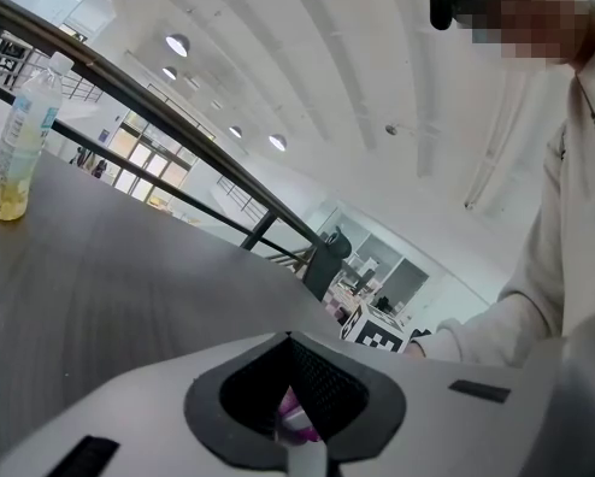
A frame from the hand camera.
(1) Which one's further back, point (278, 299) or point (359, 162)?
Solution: For point (278, 299) versus point (359, 162), the deeper object is point (359, 162).
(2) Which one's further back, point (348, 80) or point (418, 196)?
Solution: For point (348, 80) versus point (418, 196), the deeper object is point (418, 196).
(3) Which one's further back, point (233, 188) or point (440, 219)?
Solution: For point (233, 188) versus point (440, 219), the deeper object is point (233, 188).
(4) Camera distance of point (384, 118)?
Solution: Judging by eye, point (384, 118) is 3.04 m from the camera.
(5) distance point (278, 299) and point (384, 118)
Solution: Point (278, 299) and point (384, 118) are 3.98 m apart.
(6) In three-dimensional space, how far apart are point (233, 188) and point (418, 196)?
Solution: As the crow flies, point (233, 188) to point (418, 196) is 5.89 m.
